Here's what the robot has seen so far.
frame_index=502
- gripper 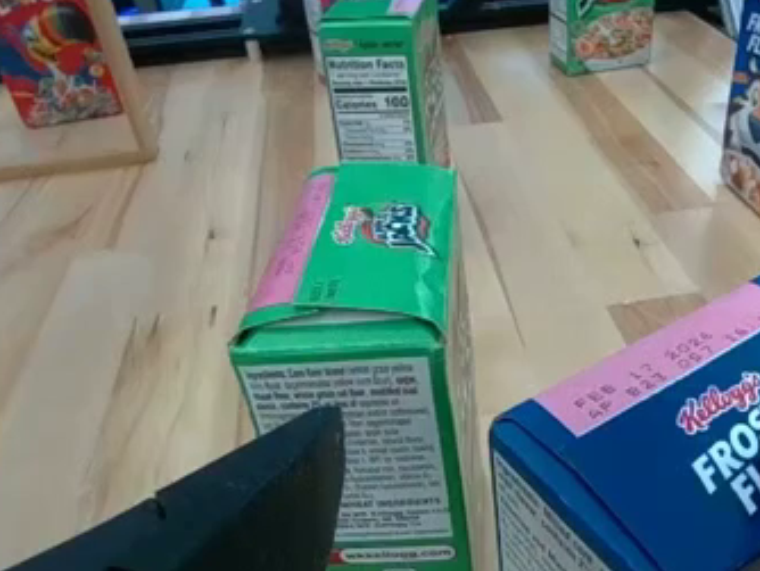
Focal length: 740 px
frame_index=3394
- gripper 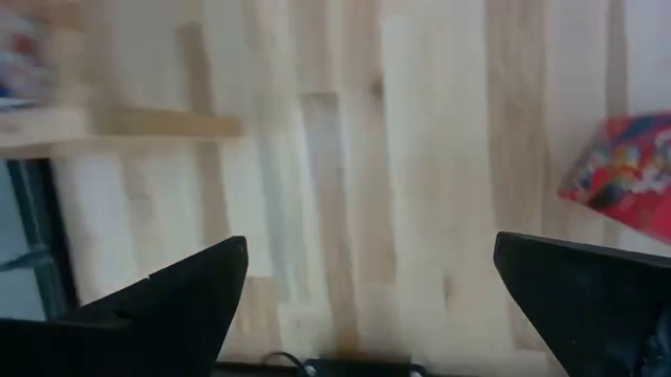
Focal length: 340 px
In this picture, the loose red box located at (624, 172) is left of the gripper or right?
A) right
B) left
A)
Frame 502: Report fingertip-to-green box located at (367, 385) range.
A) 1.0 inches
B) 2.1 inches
B)
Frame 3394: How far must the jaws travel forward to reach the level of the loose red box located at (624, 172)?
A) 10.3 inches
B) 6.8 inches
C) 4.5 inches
C)
